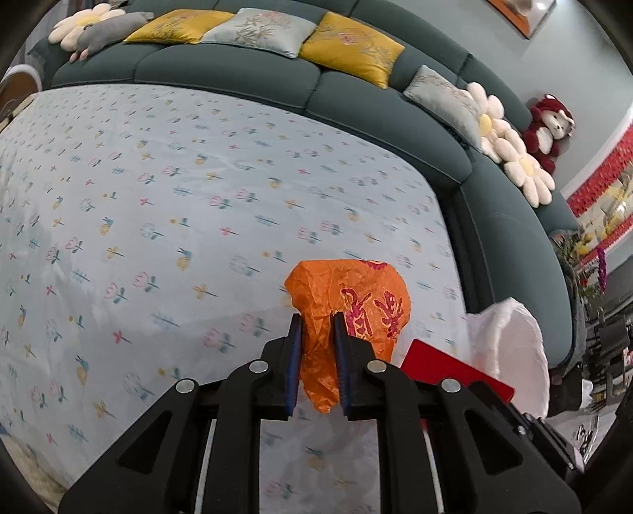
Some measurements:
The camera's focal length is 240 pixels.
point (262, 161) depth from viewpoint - 28.1 cm
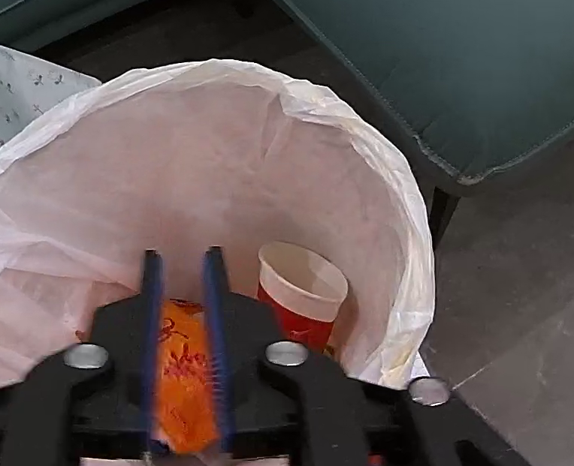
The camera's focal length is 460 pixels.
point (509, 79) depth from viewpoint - 36.8 cm
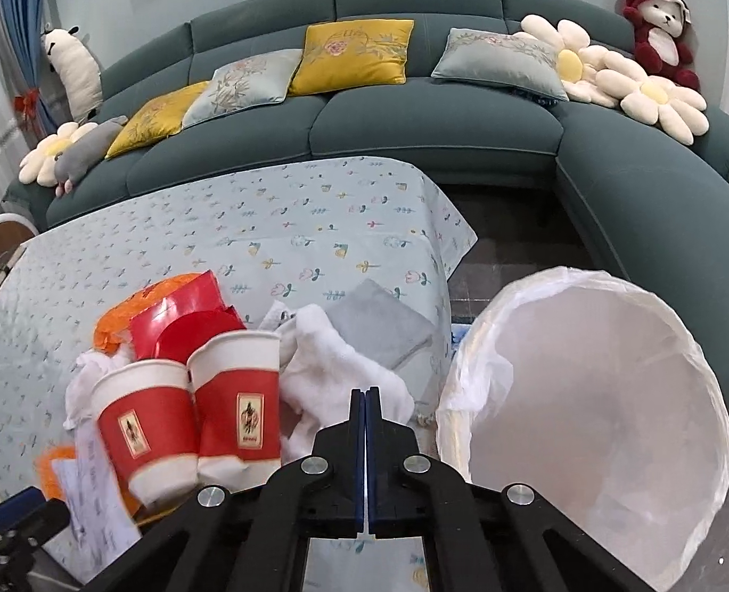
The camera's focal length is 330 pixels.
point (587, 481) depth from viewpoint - 26.8 cm
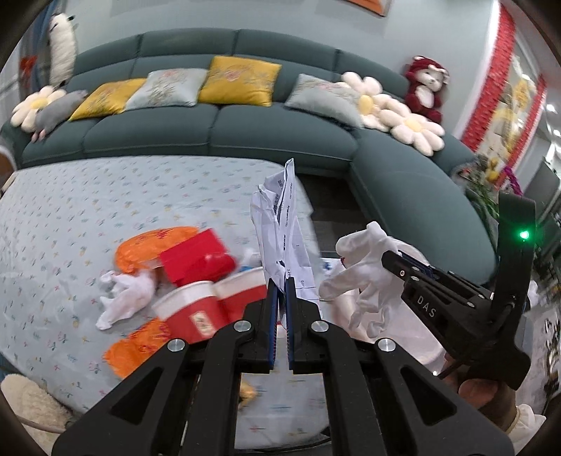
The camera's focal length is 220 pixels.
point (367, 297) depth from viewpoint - 20.1 cm
